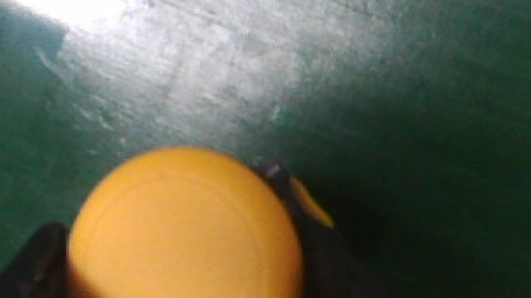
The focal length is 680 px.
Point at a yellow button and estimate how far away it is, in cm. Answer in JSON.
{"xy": [186, 254], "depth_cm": 9.5}
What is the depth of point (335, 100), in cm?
17.2
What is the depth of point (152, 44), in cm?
18.1
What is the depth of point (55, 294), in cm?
9.2
